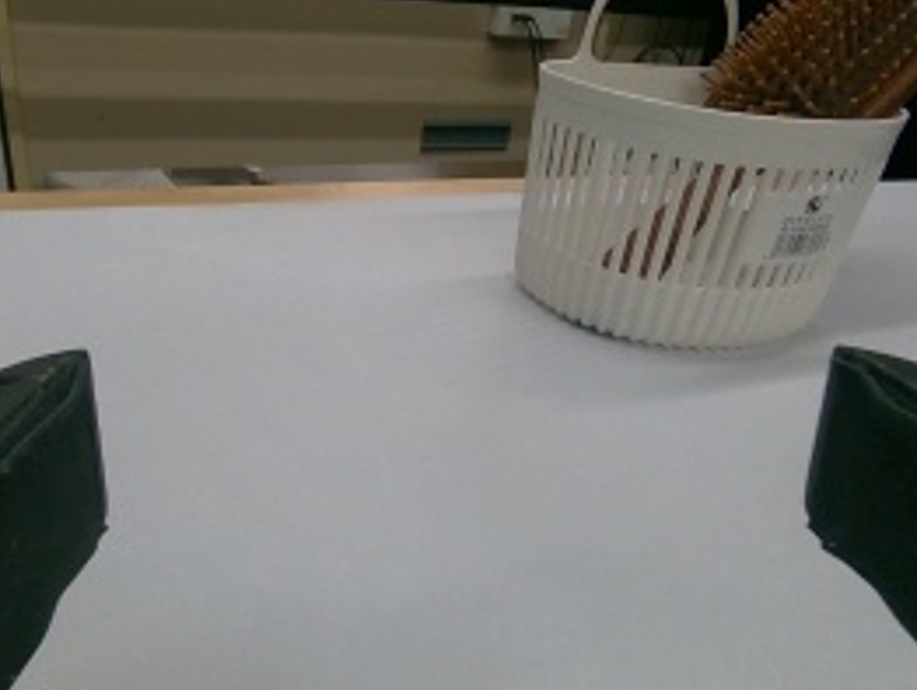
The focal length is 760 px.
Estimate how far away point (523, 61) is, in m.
1.600
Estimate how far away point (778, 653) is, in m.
0.186
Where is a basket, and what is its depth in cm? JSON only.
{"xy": [694, 201], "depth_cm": 28.9}
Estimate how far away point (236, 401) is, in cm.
26.3
